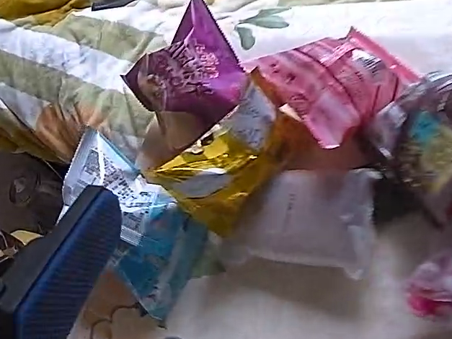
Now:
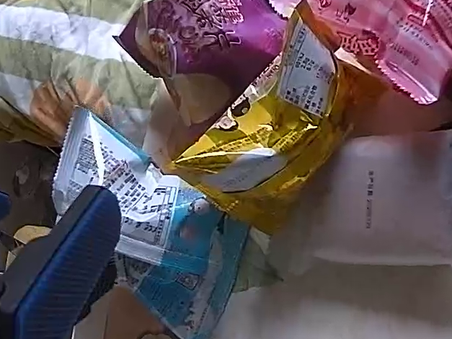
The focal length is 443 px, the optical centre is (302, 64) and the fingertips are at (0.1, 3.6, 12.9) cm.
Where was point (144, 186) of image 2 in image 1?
[132, 189]
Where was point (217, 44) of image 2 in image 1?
[196, 92]
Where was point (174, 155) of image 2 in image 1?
[156, 167]
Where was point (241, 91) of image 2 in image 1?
[210, 127]
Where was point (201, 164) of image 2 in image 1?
[173, 174]
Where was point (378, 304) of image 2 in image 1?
[291, 294]
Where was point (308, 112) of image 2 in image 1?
[251, 146]
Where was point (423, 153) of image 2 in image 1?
[332, 184]
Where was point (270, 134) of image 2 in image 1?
[224, 159]
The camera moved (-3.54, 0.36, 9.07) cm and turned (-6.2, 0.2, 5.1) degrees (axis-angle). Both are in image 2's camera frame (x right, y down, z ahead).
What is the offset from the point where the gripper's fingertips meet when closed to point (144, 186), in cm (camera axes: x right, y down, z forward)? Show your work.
Same point in image 1: (132, 189)
Lens distortion: too large to triangulate
Depth by eye ~ 24.1 cm
Right of the camera ~ -9.3 cm
Down from the camera ~ 7.1 cm
Offset = (right, down, depth) - fingertips = (-9.3, 7.1, 24.1) - (0.1, 3.6, 12.9) = (-9.4, 3.5, 11.2) cm
Between the fingers? no
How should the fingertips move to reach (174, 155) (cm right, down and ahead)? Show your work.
Same point in image 1: (156, 167)
Lens distortion: too large to triangulate
Depth by eye ~ 30.5 cm
Right of the camera ~ -9.2 cm
Down from the camera ~ 6.5 cm
Offset = (right, down, depth) - fingertips = (-9.2, 6.5, 30.5) - (0.1, 3.6, 12.9) = (-9.3, 2.9, 17.6) cm
Between the fingers? no
